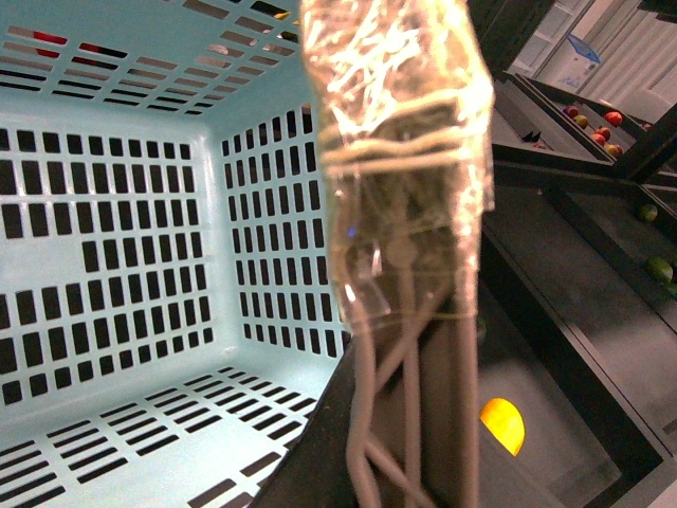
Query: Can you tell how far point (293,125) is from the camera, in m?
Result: 0.281 m
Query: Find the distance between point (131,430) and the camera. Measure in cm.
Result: 25.7 cm
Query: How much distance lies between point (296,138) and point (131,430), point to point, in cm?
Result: 21.1 cm
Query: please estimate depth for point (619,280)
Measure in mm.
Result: 1267 mm
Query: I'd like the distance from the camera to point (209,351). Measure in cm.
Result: 34.1 cm
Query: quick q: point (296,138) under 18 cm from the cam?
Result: nope
